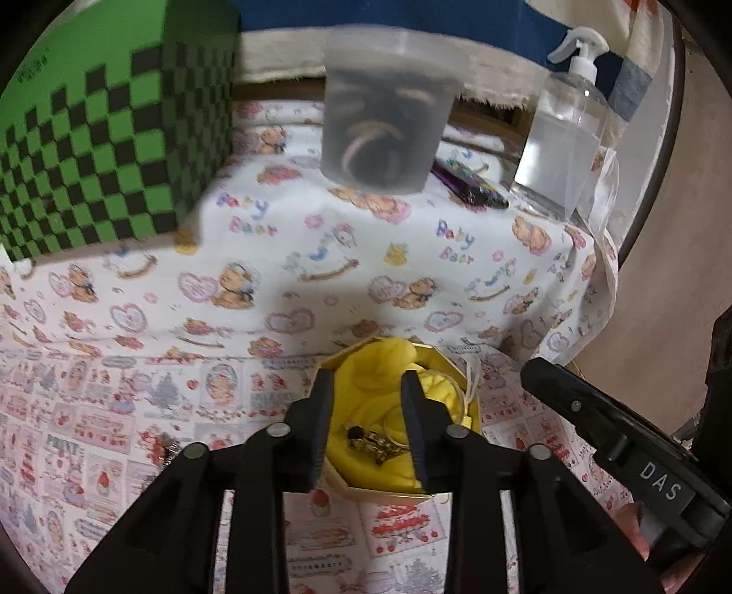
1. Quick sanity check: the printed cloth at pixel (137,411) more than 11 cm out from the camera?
yes
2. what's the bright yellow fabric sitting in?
the yellow fabric is inside a gold eight-sided box.
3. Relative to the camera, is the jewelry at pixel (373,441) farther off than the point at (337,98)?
yes
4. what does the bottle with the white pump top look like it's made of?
it looks like it's made of clear plastic.
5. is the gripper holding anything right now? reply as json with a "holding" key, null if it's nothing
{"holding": null}
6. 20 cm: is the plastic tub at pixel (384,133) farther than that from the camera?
no
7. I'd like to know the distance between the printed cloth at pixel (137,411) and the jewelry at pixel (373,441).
about 19.6 cm
